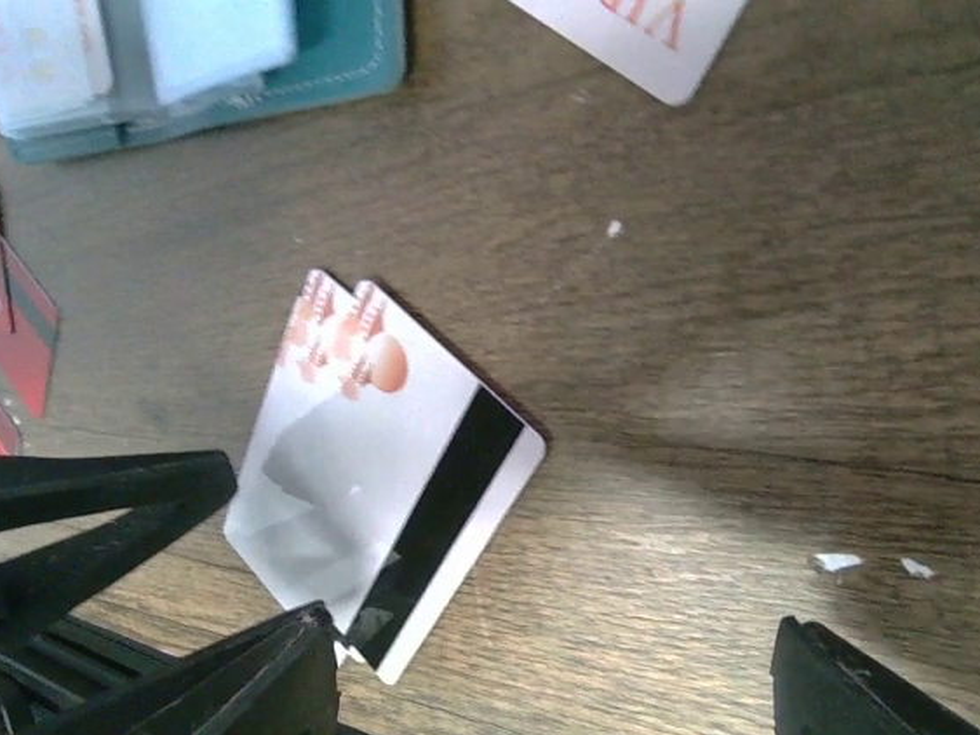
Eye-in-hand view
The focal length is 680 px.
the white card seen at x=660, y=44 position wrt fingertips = 2 centimeters right, 8 centimeters up, 4 centimeters forward
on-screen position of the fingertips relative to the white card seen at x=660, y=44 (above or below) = below
